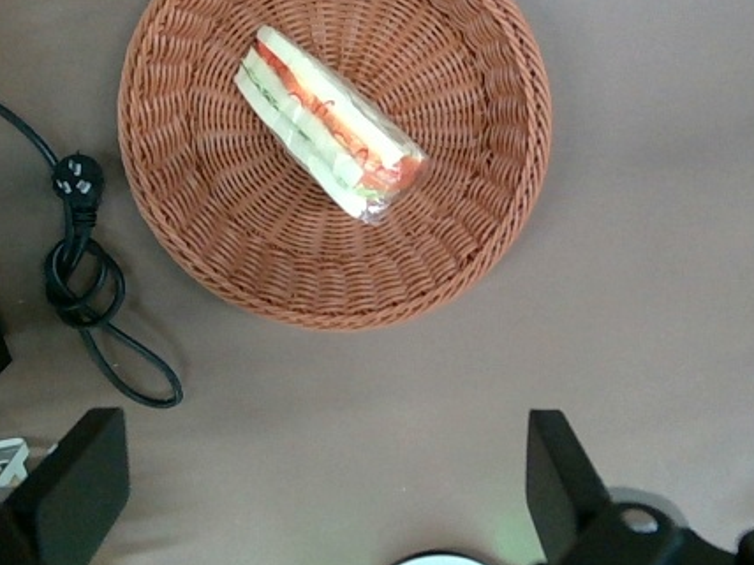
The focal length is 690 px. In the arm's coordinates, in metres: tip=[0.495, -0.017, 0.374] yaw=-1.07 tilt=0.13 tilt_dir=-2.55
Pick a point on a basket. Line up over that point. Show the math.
Basket: pixel (205, 219)
Spot straight below the gripper: (354, 168)
Gap right in the picture: about -0.116 m
Gap up in the picture: about -0.063 m
Picture right, in the arm's axes = (cos(yaw), sin(yaw)) = (cos(-1.07), sin(-1.07)) = (0.480, -0.877)
Picture up, in the arm's axes = (-sin(yaw), cos(yaw)) = (0.877, 0.480)
Move = gap right * picture right + gap up * picture up = -0.116 * (0.480, -0.877) + (-0.063) * (0.877, 0.480) = (-0.111, 0.071) m
New position = tip + move = (0.495, -0.017) + (-0.111, 0.071) = (0.384, 0.054) m
Distance to move = sqrt((-0.111)^2 + 0.071^2) = 0.132 m
Lined up before moving (within 0.02 m)? 0.132 >= 0.02, so no
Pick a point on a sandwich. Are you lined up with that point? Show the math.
Sandwich: pixel (332, 127)
Spot straight below the gripper: (354, 168)
Gap right in the picture: about -0.014 m
Gap up in the picture: about 0.020 m
Picture right, in the arm's axes = (cos(yaw), sin(yaw)) = (cos(-1.07), sin(-1.07)) = (0.480, -0.877)
Picture up, in the arm's axes = (-sin(yaw), cos(yaw)) = (0.877, 0.480)
Move = gap right * picture right + gap up * picture up = -0.014 * (0.480, -0.877) + 0.020 * (0.877, 0.480) = (0.011, 0.022) m
New position = tip + move = (0.495, -0.017) + (0.011, 0.022) = (0.506, 0.005) m
Distance to move = sqrt(0.011^2 + 0.022^2) = 0.025 m
Lined up (within 0.02 m)? 0.025 >= 0.02, so no
